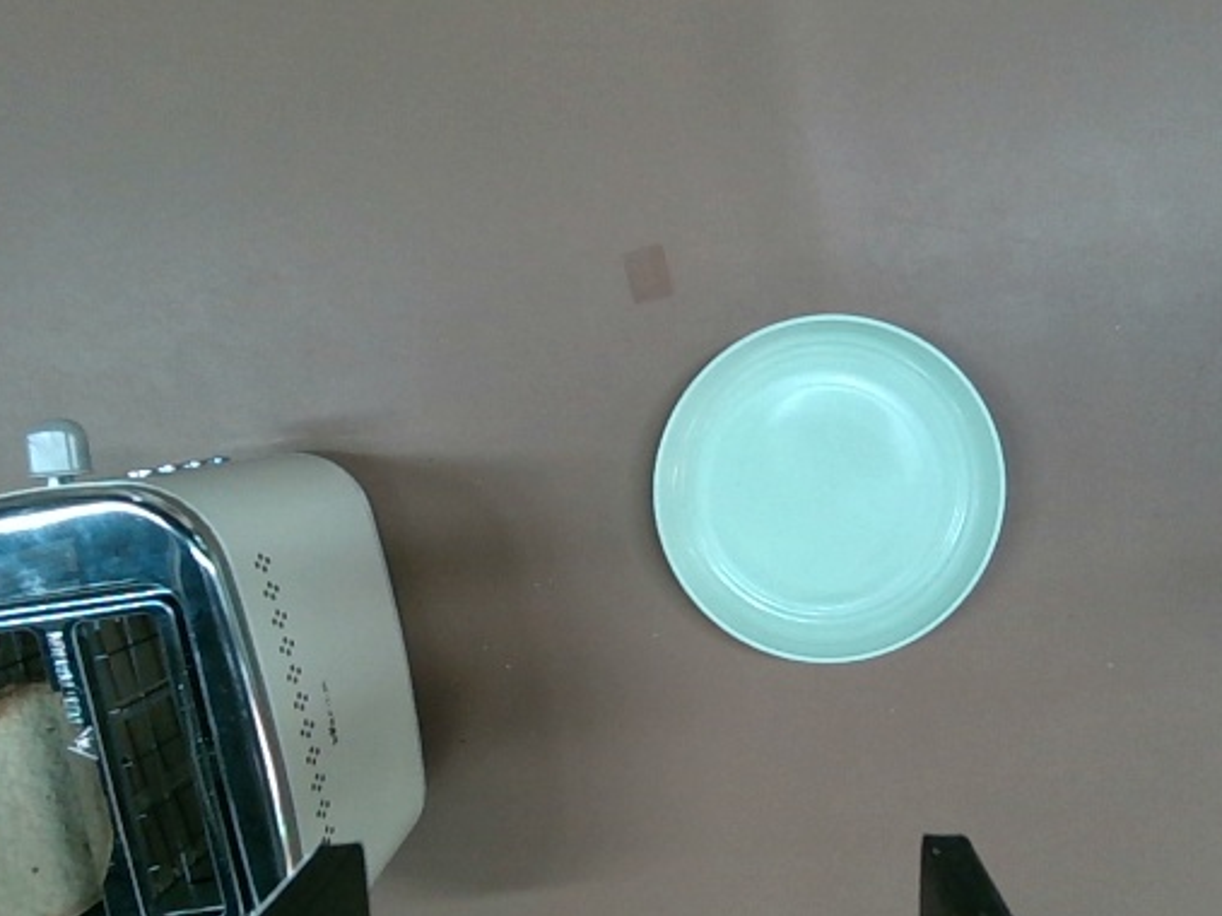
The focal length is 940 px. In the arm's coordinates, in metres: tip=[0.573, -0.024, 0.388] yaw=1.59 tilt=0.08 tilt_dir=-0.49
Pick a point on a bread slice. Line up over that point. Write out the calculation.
Bread slice: pixel (15, 815)
Where the gripper would land: (715, 511)
Error right in the image ≈ -0.289 m
Error up in the image ≈ -0.093 m
Image right, in the arm's axes = (cos(yaw), sin(yaw)) = (cos(1.59), sin(1.59)) = (-0.019, 1.000)
Image up, in the arm's axes = (-sin(yaw), cos(yaw)) = (-1.000, -0.019)
Move = error right × image right + error up × image up = -0.289 × (-0.019, 1.000) + (-0.093) × (-1.000, -0.019) = (0.098, -0.287) m
Target = tip + move = (0.573, -0.024) + (0.098, -0.287) = (0.671, -0.311) m
Length of the move = √(0.098² + (-0.287)²) = 0.303 m
Lined up before the move (within 0.02 m)? 0.303 ≥ 0.02, so no
